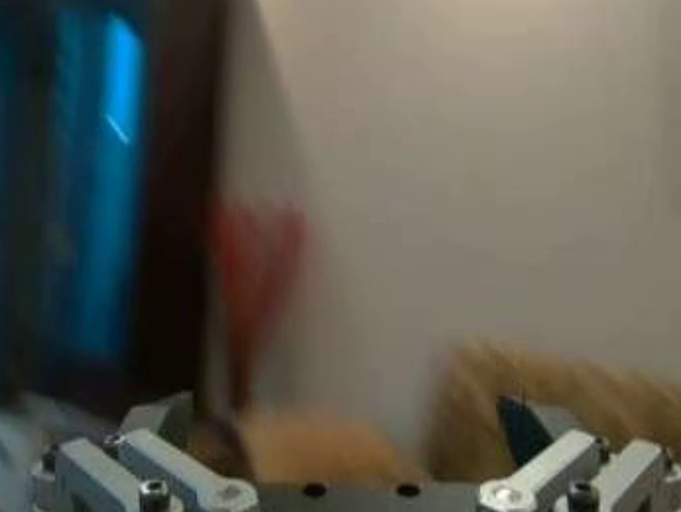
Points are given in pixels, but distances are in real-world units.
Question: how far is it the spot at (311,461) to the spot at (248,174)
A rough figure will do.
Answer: 4 feet.

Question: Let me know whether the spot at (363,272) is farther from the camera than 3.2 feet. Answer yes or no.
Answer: Yes.

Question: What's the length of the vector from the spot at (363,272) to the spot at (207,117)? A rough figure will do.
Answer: 3 feet.

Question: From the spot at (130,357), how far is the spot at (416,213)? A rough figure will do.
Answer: 4 feet.

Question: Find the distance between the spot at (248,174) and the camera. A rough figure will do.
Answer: 9 feet.

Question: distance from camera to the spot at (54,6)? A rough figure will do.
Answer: 9 feet.

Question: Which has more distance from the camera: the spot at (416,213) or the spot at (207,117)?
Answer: The spot at (207,117).

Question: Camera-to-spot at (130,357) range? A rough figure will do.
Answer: 8 feet.

